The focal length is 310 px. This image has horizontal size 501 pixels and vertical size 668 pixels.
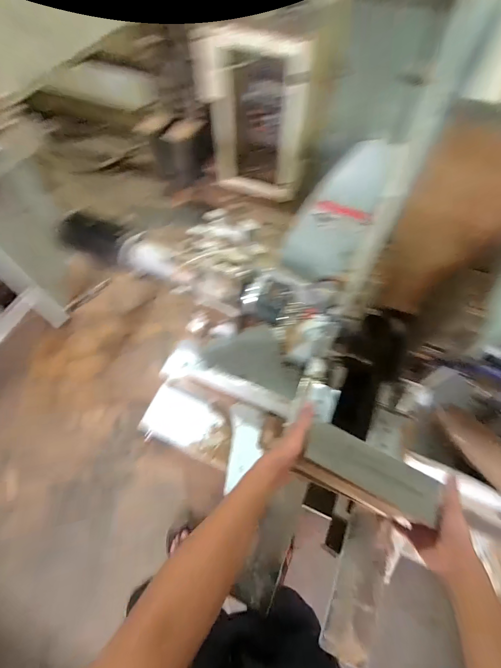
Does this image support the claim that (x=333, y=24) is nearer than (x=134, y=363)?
No

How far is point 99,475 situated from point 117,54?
2.159 m

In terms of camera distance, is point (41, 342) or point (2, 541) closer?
point (2, 541)

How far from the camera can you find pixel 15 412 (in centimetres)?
141.7

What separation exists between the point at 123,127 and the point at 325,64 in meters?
1.318

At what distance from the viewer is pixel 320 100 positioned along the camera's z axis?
1.947 m

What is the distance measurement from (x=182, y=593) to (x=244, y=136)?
1.854 meters

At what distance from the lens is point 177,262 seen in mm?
718

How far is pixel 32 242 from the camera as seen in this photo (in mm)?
1513

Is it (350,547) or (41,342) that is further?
(41,342)

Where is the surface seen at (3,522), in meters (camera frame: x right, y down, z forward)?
(-1.077, 0.822, 1.340)

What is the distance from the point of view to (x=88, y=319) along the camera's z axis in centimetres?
165.8

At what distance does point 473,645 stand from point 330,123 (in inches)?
94.54

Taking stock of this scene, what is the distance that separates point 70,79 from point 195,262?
69.41 inches

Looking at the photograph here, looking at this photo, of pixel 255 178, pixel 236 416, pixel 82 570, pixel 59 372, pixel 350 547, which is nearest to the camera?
pixel 350 547

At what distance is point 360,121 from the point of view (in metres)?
1.914

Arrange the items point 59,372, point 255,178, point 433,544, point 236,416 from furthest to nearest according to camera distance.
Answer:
point 255,178 → point 59,372 → point 236,416 → point 433,544

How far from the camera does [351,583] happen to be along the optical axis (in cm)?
53.8

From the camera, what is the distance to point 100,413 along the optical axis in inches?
54.56

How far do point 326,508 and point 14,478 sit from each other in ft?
4.618

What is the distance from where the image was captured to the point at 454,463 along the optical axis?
2.407ft

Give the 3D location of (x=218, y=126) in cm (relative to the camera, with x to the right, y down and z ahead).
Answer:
(-16.6, -108.3, 160.5)

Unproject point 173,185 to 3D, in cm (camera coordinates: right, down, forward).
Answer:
(-47.5, -91.7, 189.9)
